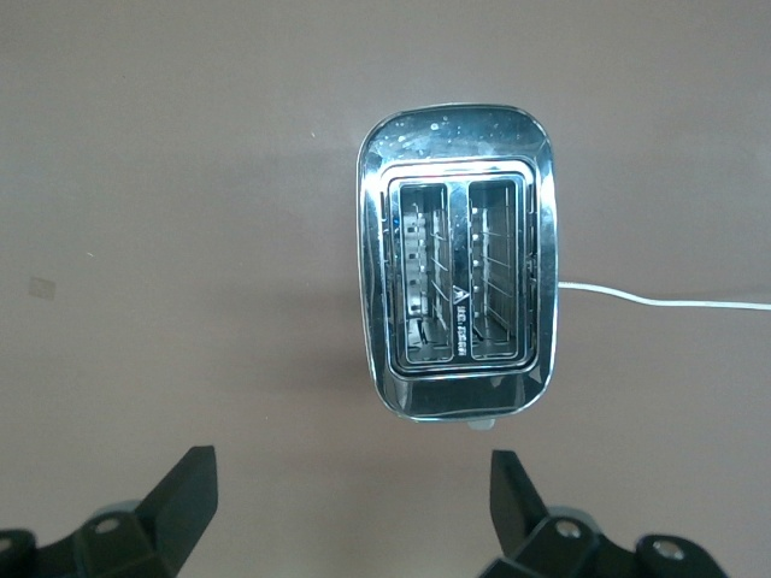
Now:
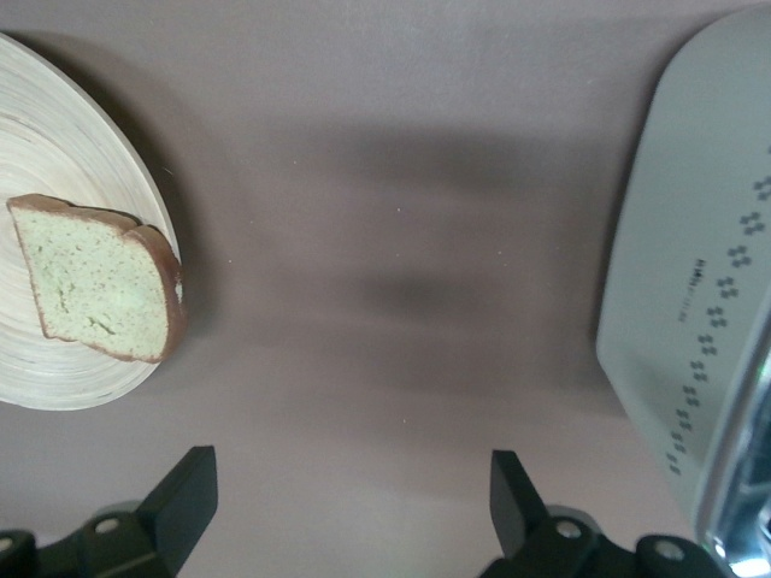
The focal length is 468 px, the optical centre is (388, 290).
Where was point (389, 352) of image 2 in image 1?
[248, 362]
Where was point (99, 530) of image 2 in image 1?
on the gripper
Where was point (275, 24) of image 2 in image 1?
[156, 164]
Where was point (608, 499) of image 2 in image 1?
[423, 459]
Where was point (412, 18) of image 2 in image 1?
[234, 156]
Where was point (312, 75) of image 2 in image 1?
[180, 189]
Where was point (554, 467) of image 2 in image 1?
[378, 438]
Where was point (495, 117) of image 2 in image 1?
[288, 203]
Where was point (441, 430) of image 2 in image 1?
[293, 420]
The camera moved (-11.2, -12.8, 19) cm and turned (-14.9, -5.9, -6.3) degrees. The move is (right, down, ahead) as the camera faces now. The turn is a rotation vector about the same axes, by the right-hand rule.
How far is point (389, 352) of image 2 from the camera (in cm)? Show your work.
In image 1: (248, 362)
Lens distortion: small
With the camera's turn undone = (248, 362) rotated by (14.9, 5.9, 6.3) degrees = (299, 227)
Parallax in y = 227 - 352 = -125 px
Pixels from centre = 227 - 290 = -63 px
Depth = (focal length × move down - pixels from centre × move ahead) / parallax = (468 × (-12.8) - (-63) × 19) / (-125) = (-5990.4 - (-1197)) / (-125) = -4793.4 / (-125) = 38.3 cm
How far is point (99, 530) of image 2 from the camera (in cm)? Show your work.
In image 1: it moves with the camera, so can't triangulate
Estimated depth ≈ 10.3 cm
